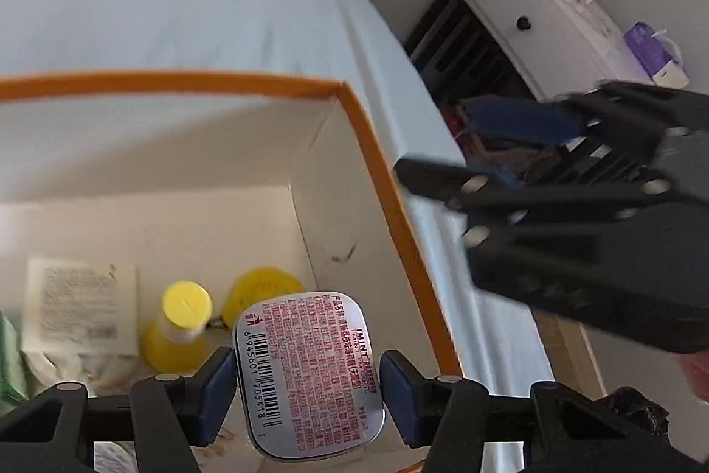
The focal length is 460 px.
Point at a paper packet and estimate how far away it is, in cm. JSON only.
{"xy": [80, 296], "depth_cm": 23.2}
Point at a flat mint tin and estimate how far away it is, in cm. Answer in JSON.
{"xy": [311, 363], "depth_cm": 13.3}
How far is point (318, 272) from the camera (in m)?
0.309
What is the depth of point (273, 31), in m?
0.453
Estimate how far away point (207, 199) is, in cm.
32.4
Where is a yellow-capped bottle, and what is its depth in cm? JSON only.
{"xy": [183, 326], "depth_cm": 19.3}
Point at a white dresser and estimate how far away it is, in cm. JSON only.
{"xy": [554, 10], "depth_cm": 60.1}
